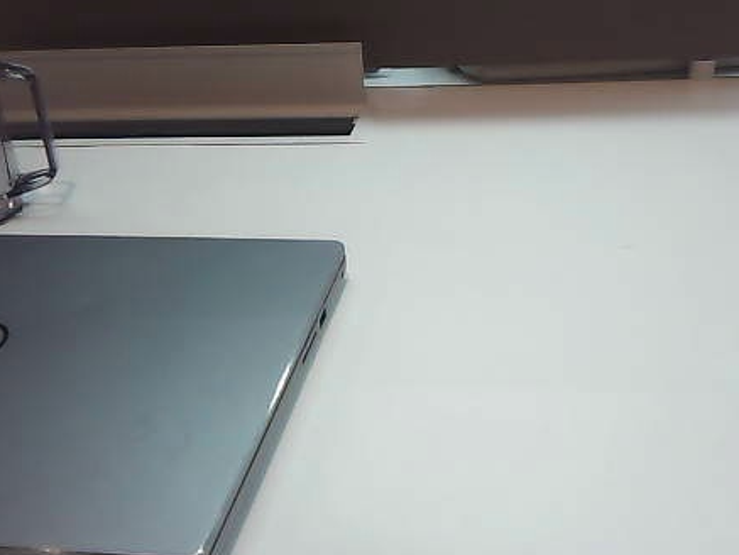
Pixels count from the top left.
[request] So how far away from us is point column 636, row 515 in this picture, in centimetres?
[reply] ~27.7 cm
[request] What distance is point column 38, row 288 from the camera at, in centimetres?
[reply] ~42.8 cm
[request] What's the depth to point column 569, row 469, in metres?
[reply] ~0.301 m
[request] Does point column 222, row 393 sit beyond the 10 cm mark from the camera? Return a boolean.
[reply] true
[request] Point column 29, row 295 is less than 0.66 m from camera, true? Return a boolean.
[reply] true
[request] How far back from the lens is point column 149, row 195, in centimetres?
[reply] ~57.8 cm
